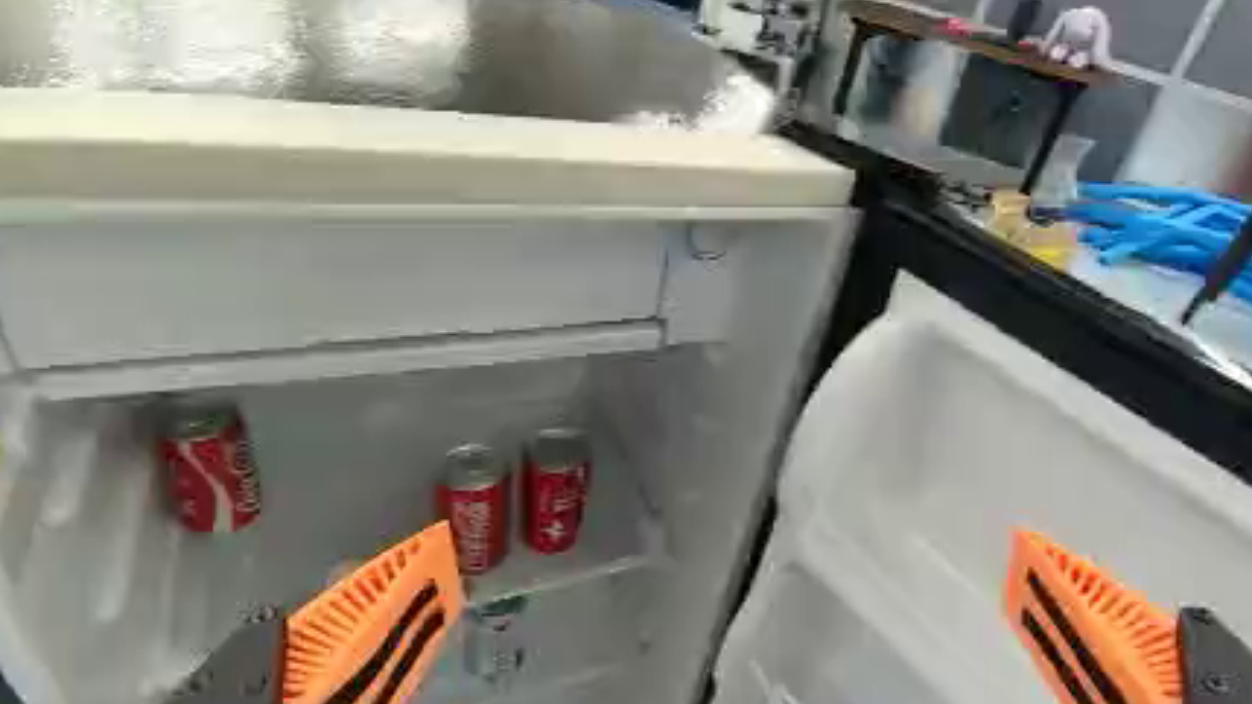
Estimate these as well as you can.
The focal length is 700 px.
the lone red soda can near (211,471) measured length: 101 millimetres.
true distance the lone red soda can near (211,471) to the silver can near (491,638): 273 millimetres.
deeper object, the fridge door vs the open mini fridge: The fridge door.
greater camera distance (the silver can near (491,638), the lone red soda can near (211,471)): The silver can.
